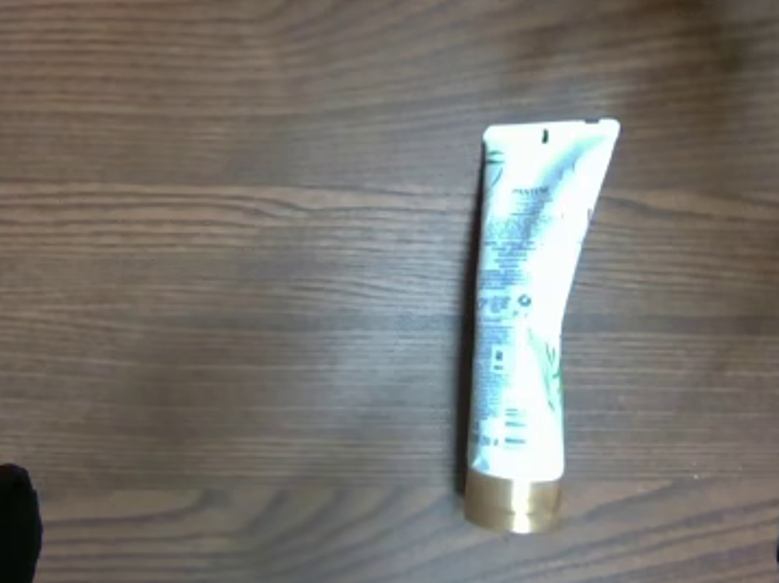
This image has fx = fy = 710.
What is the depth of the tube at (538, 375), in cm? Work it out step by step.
Actual size ≈ 20.7 cm
Endpoints: (530, 531), (552, 124)
Size in pixels = √((552 − 530)² + (531 − 124)²) = 408 px
Depth = focal length × actual size ÷ size in pixels = 710 × 20.7 ÷ 408 = 36.0 cm
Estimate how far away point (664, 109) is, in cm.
41.8
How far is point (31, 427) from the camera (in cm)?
36.8
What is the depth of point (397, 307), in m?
0.391
